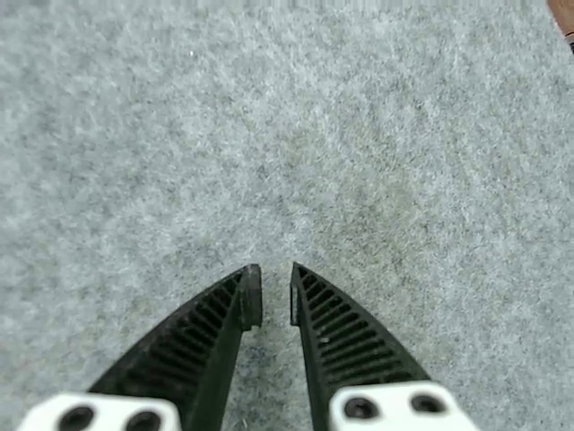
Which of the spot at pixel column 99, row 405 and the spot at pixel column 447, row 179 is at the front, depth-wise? The spot at pixel column 99, row 405.
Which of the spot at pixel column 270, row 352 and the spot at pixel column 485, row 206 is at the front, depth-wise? The spot at pixel column 270, row 352.
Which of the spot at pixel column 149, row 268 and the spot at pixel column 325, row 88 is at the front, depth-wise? The spot at pixel column 149, row 268.
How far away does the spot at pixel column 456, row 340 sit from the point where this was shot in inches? ~6.3 in.
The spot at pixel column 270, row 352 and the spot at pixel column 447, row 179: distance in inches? ~3.8 in.
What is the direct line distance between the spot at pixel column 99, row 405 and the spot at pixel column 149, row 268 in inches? ~2.1 in.
